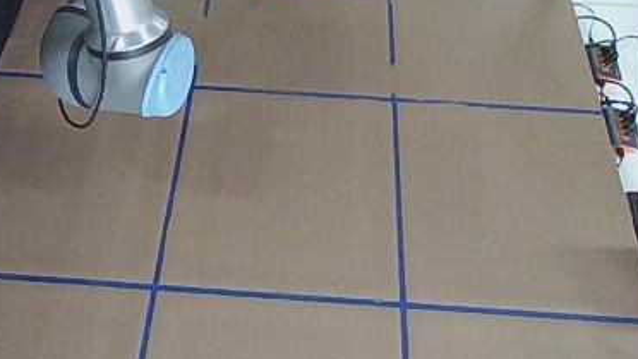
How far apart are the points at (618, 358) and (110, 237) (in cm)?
82.5
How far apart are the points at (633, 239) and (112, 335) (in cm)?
87.9
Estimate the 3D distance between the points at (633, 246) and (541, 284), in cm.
18.3
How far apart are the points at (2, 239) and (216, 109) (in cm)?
44.1
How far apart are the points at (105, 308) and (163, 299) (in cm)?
9.3
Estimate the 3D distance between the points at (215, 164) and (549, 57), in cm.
72.1
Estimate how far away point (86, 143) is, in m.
1.178
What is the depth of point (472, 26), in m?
1.348
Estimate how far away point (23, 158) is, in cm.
115.4
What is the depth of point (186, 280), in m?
1.030
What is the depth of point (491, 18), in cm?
135.8
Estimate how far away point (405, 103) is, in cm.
122.8
